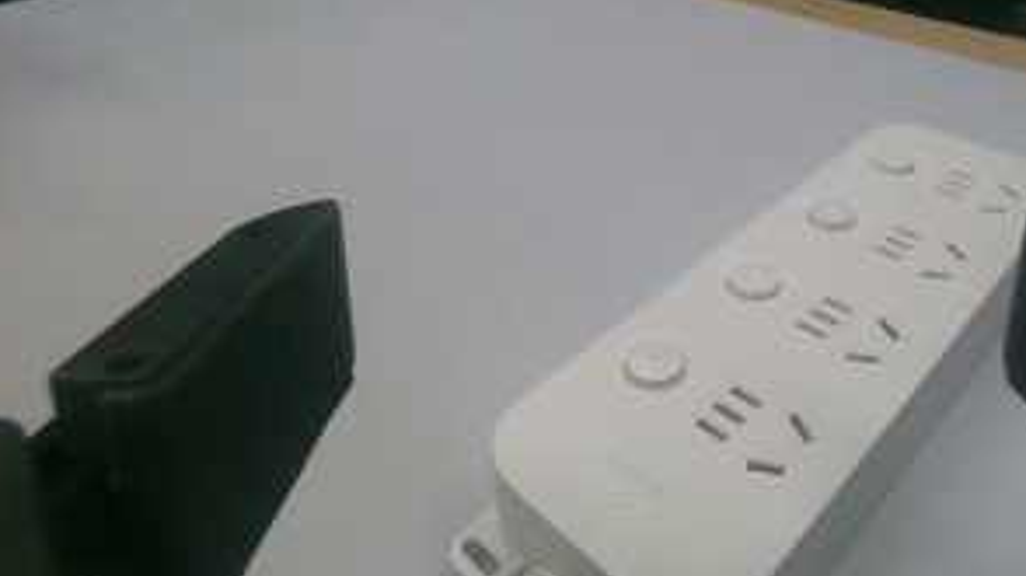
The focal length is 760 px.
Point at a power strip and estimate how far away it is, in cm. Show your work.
Pixel: (779, 357)
Edge pixels: (683, 277), (865, 516)
Apparent size = √((865 - 683)² + (516 - 277)²) = 300 px
Real size ≈ 7.3 cm
Depth = focal length · real size / apparent size = 760 · 7.3 / 300 = 18.5 cm
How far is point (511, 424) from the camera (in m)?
0.171
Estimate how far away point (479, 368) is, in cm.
22.8
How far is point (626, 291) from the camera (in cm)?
25.7
